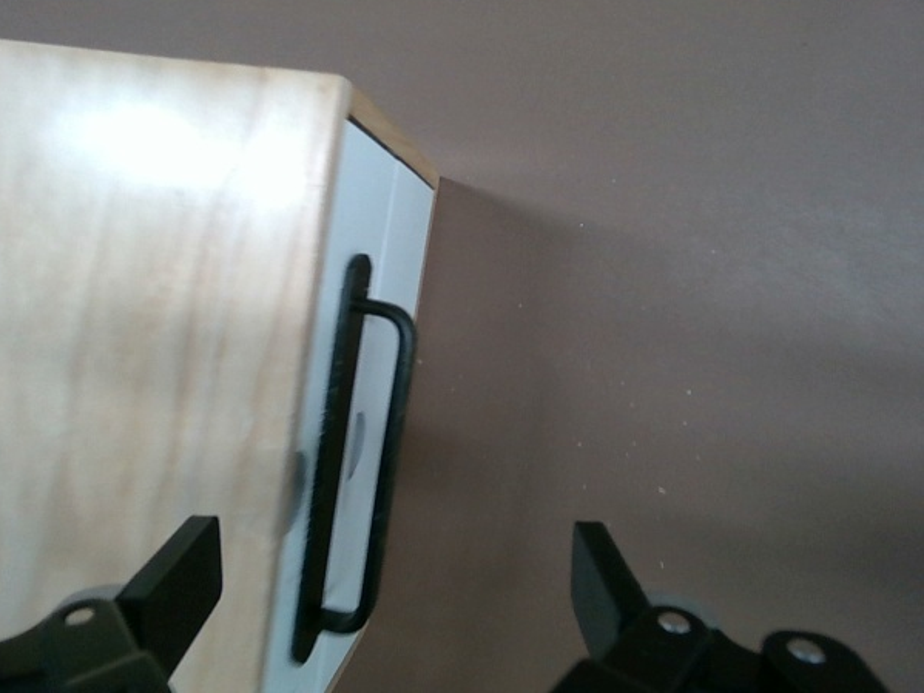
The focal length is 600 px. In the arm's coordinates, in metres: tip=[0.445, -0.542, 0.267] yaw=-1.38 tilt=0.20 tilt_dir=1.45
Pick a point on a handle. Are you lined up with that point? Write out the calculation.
Handle: pixel (384, 462)
Where the gripper would land: (492, 403)
Gap right in the image ≈ -0.034 m
Gap up in the image ≈ -0.003 m
Image right, in the arm's axes = (cos(yaw), sin(yaw)) = (cos(-1.38), sin(-1.38)) = (0.190, -0.982)
Image up, in the arm's axes = (-sin(yaw), cos(yaw)) = (0.982, 0.190)
Move = gap right × image right + gap up × image up = -0.034 × (0.190, -0.982) + (-0.003) × (0.982, 0.190) = (-0.009, 0.033) m
Target = tip + move = (0.445, -0.542) + (-0.009, 0.033) = (0.436, -0.509) m
Distance to move = √((-0.009)² + 0.033²) = 0.034 m
Lined up (within 0.02 m)? 0.034 ≥ 0.02, so no
